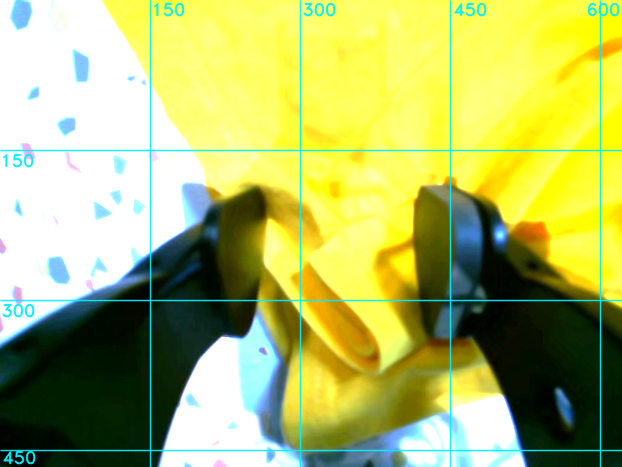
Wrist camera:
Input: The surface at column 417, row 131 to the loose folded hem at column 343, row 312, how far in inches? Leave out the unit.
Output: 2.4
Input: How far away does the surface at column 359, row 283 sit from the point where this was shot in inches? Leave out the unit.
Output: 4.2
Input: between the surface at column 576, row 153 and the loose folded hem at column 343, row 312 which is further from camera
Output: loose folded hem at column 343, row 312
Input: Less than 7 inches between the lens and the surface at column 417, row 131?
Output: Yes.
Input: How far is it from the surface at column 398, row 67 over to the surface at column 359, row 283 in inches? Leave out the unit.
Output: 2.7
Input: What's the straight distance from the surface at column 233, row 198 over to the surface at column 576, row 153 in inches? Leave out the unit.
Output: 3.7
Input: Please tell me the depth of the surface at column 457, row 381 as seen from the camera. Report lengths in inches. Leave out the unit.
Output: 4.2
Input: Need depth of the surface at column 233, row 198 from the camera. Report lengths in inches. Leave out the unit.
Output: 3.7
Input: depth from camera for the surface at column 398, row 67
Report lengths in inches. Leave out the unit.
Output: 4.3
